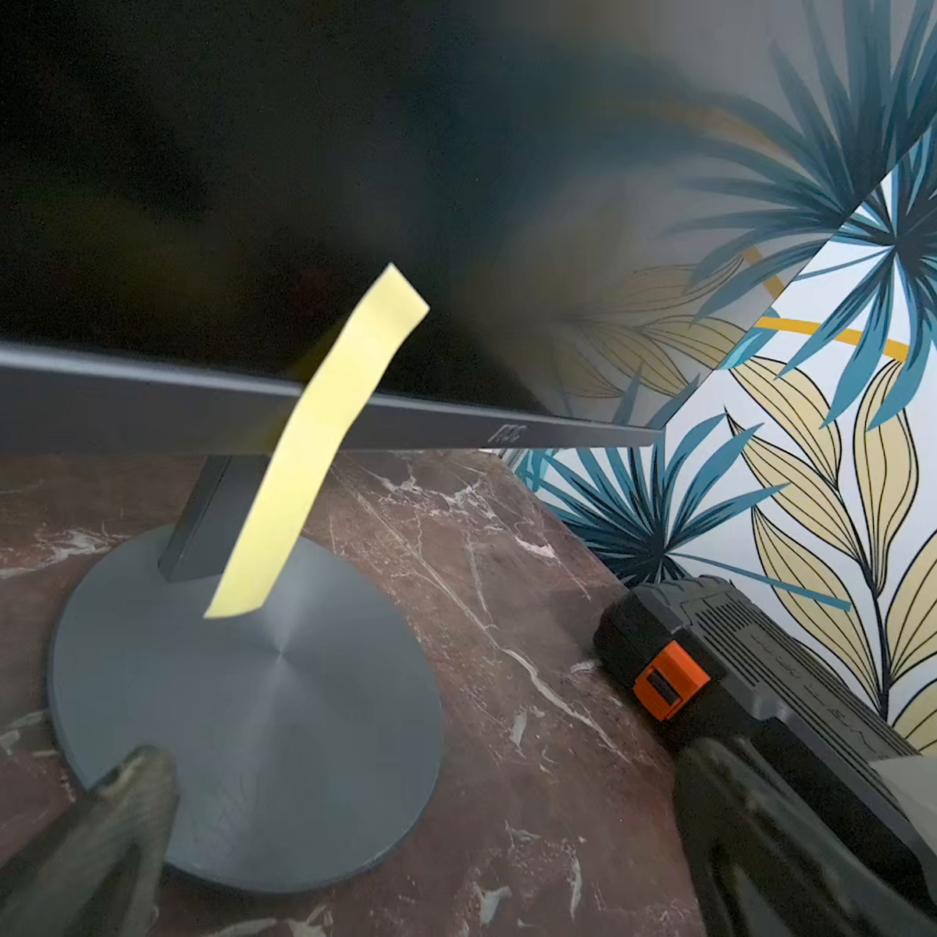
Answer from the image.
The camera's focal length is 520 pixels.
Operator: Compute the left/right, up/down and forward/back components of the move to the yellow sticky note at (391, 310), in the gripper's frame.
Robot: Left: 0.7 centimetres, up: 6.6 centimetres, forward: 4.7 centimetres
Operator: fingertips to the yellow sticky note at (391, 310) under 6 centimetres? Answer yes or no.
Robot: No
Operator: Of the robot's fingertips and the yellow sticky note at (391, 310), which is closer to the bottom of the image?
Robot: The robot's fingertips
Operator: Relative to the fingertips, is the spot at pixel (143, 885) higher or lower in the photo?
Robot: Lower
